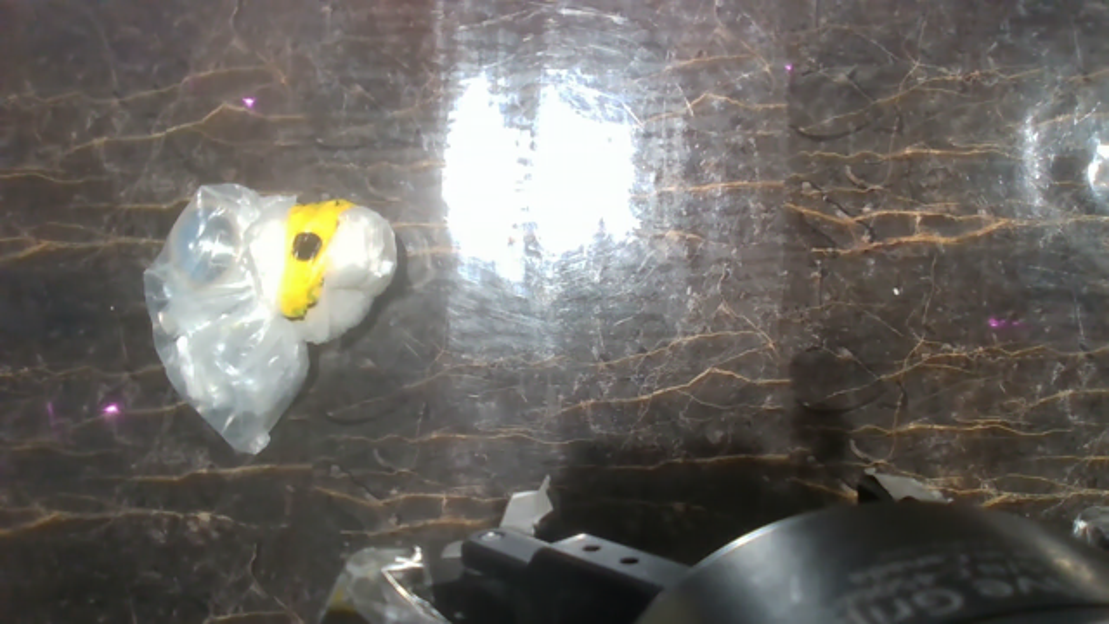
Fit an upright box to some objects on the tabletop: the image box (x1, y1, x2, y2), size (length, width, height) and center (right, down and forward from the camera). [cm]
clear plastic bag: [144, 184, 397, 452], [13.9, 9.9, 6.3], [-15.0, -0.9, 39.5] cm

